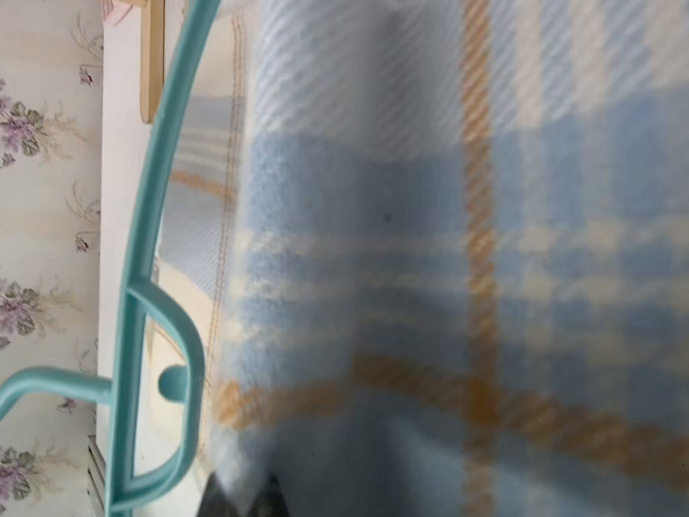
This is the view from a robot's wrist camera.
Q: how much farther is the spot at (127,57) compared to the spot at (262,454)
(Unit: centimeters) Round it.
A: It's 34 centimeters deeper.
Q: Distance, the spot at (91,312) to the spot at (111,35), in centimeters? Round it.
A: Roughly 35 centimeters.
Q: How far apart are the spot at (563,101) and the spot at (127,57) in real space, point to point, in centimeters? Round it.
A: Somewhere around 47 centimeters.
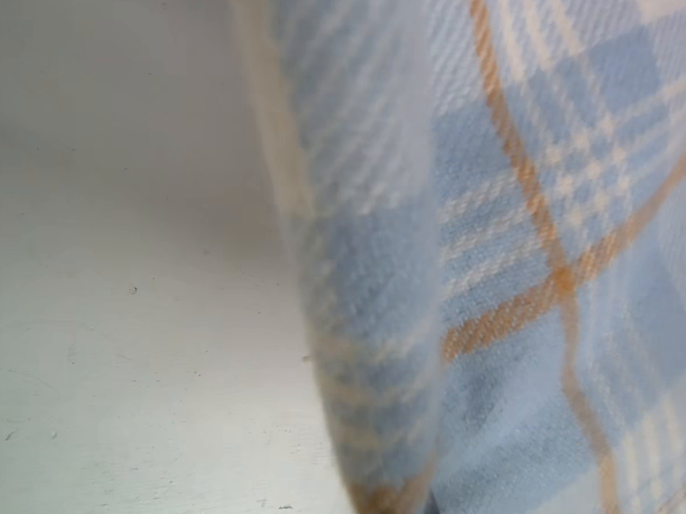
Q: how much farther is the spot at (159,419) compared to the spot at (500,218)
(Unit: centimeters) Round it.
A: It's 16 centimeters deeper.
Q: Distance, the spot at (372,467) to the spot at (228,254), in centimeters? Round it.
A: Roughly 22 centimeters.
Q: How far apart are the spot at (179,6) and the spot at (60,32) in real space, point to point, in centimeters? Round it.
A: Somewhere around 7 centimeters.
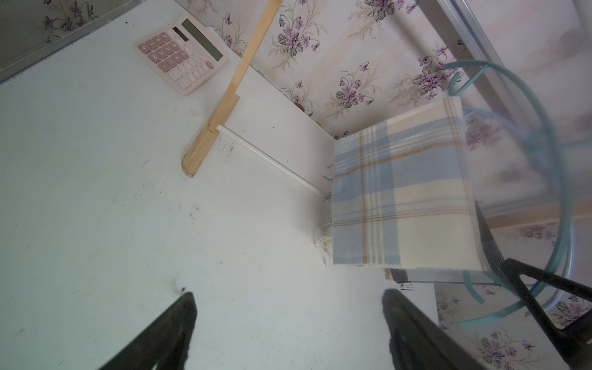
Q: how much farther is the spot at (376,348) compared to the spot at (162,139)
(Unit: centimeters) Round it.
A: It's 12 centimeters deeper.
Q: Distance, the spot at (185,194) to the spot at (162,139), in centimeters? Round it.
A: Roughly 10 centimeters.
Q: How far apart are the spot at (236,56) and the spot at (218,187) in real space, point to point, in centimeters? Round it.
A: Somewhere around 35 centimeters.
